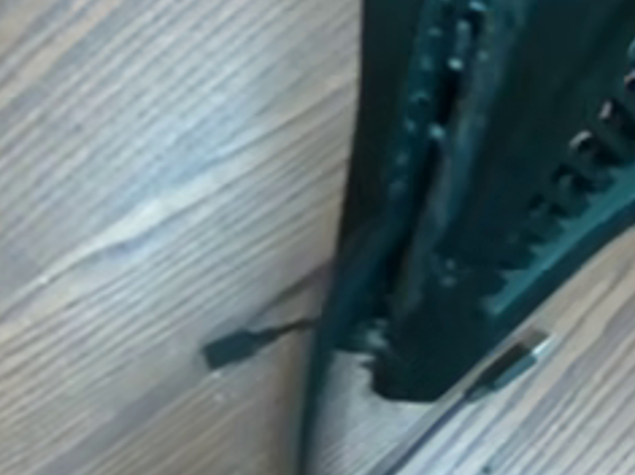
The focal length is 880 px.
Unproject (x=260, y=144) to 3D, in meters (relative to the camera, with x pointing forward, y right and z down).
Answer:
(0.426, -0.026, -0.045)

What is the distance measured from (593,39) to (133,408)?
0.353m

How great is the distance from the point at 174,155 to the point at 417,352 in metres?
0.325

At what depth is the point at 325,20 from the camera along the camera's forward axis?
43.6 cm

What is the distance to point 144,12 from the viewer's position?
431mm

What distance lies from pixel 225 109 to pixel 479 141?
341 mm

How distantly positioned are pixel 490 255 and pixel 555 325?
1.097ft

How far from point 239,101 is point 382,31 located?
33.1 centimetres

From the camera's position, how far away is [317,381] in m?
0.413

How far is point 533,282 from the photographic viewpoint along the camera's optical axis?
0.111 meters

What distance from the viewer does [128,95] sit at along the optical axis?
425mm

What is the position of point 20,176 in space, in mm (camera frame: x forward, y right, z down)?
(417, -134, -28)

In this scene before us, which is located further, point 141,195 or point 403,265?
point 141,195

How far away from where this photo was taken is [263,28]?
434 mm

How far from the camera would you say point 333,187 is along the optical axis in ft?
1.398

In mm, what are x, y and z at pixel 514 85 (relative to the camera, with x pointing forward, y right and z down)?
(91, 21, -16)

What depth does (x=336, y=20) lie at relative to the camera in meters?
0.437

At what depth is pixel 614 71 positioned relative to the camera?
0.292 feet

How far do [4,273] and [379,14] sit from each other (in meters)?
0.344
